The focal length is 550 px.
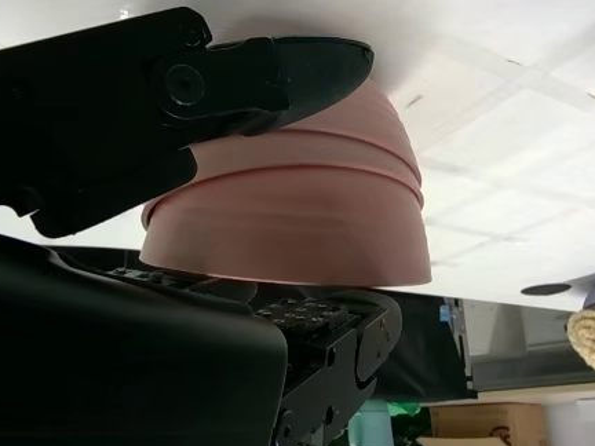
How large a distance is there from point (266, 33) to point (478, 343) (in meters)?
1.87

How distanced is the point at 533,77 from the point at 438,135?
6.7 centimetres

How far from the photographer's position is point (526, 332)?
1834 millimetres

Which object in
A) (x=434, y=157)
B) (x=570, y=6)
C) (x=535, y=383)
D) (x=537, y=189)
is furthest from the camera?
(x=535, y=383)

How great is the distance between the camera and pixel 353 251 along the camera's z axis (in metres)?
0.18

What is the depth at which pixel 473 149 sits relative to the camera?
0.34 m

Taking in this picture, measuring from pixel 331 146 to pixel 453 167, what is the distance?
193 mm

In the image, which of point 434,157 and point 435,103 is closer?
point 435,103

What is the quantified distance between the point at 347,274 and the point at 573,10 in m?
0.15

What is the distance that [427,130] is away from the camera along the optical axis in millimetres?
313

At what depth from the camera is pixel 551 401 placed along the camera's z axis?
1.82m

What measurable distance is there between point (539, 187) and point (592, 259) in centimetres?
20.5

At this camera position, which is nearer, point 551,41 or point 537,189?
point 551,41

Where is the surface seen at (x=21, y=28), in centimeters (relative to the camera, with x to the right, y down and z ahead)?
(-11.4, -8.0, 21.9)

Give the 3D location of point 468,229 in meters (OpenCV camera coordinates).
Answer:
(0.149, 0.005, 0.472)

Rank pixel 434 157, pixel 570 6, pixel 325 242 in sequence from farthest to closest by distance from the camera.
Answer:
1. pixel 434 157
2. pixel 570 6
3. pixel 325 242

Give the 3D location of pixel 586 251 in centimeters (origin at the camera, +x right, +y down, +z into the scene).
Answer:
(27.8, 2.7, 52.0)

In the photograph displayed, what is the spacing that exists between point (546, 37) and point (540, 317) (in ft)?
5.82

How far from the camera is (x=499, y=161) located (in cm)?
35.2

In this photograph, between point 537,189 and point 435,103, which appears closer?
point 435,103

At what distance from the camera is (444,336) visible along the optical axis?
104.4 cm

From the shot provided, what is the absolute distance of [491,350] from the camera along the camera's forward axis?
1888 mm

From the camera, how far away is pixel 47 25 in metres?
0.22
